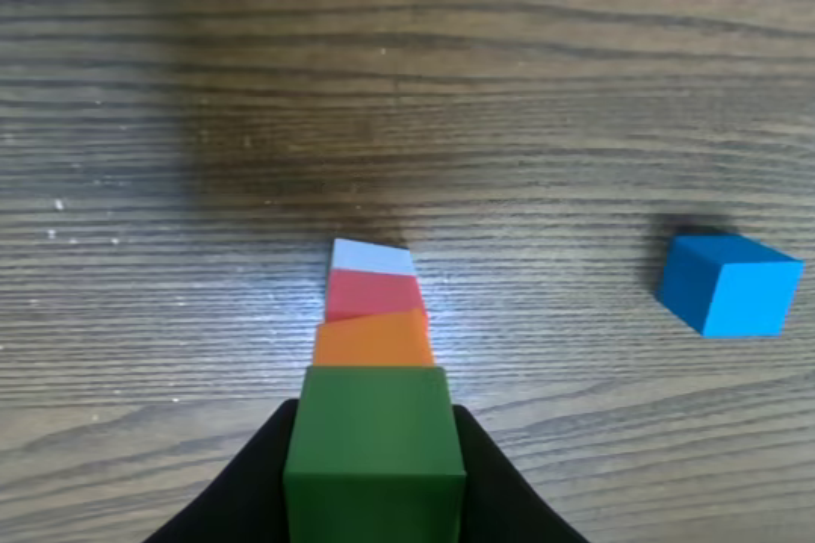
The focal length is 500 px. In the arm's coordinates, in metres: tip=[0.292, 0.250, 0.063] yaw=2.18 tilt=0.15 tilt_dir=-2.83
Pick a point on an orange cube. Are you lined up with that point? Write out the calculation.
Orange cube: at (372, 341)
Spot straight below the gripper: (372, 429)
Gap right in the image ≈ 0.000 m
Gap up in the image ≈ 0.012 m
Image right, in the arm's axes = (cos(yaw), sin(yaw)) = (cos(2.18), sin(2.18)) = (-0.572, 0.820)
Image up, in the arm's axes = (-sin(yaw), cos(yaw)) = (-0.820, -0.572)
Move = gap right · image right + gap up · image up = 0.000 · (-0.572, 0.820) + 0.012 · (-0.820, -0.572) = (-0.010, -0.007) m
Goal = tip + move = (0.292, 0.250) + (-0.010, -0.007) = (0.282, 0.243) m
Length of the move = √((-0.010)² + (-0.007)²) = 0.012 m
Lined up (within 0.02 m)? 0.012 < 0.02, so yes
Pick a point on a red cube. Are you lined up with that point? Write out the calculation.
Red cube: at (372, 295)
Spot straight below the gripper: (372, 429)
Gap right in the image ≈ 0.001 m
Gap up in the image ≈ 0.014 m
Image right, in the arm's axes = (cos(yaw), sin(yaw)) = (cos(2.18), sin(2.18)) = (-0.572, 0.820)
Image up, in the arm's axes = (-sin(yaw), cos(yaw)) = (-0.820, -0.572)
Move = gap right · image right + gap up · image up = 0.001 · (-0.572, 0.820) + 0.014 · (-0.820, -0.572) = (-0.012, -0.007) m
Goal = tip + move = (0.292, 0.250) + (-0.012, -0.007) = (0.280, 0.243) m
Length of the move = √((-0.012)² + (-0.007)²) = 0.014 m
Lined up (within 0.02 m)? 0.014 < 0.02, so yes
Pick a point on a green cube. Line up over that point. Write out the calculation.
Green cube: at (374, 463)
Spot straight below the gripper: (372, 429)
Gap right in the image ≈ -0.001 m
Gap up in the image ≈ 0.013 m (as if seen from straight overhead; perspective puts the point's pixel below the landing spot)
Image right, in the arm's axes = (cos(yaw), sin(yaw)) = (cos(2.18), sin(2.18)) = (-0.572, 0.820)
Image up, in the arm's axes = (-sin(yaw), cos(yaw)) = (-0.820, -0.572)
Move = gap right · image right + gap up · image up = -0.001 · (-0.572, 0.820) + 0.013 · (-0.820, -0.572) = (-0.010, -0.008) m
Goal = tip + move = (0.292, 0.250) + (-0.010, -0.008) = (0.282, 0.242) m
Length of the move = √((-0.010)² + (-0.008)²) = 0.013 m
Lined up before moving (within 0.02 m)? 0.013 < 0.02, so yes
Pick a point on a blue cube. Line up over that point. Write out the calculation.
Blue cube: at (729, 283)
Spot straight below the gripper: (372, 429)
Gap right in the image ≈ 0.111 m
Gap up in the image ≈ 0.011 m
Image right, in the arm's axes = (cos(yaw), sin(yaw)) = (cos(2.18), sin(2.18)) = (-0.572, 0.820)
Image up, in the arm's axes = (-sin(yaw), cos(yaw)) = (-0.820, -0.572)
Move = gap right · image right + gap up · image up = 0.111 · (-0.572, 0.820) + 0.011 · (-0.820, -0.572) = (-0.073, 0.085) m
Goal = tip + move = (0.292, 0.250) + (-0.073, 0.085) = (0.219, 0.335) m
Length of the move = √((-0.073)² + 0.085²) = 0.112 m
Lined up before moving (within 0.02 m)? 0.112 ≥ 0.02, so no
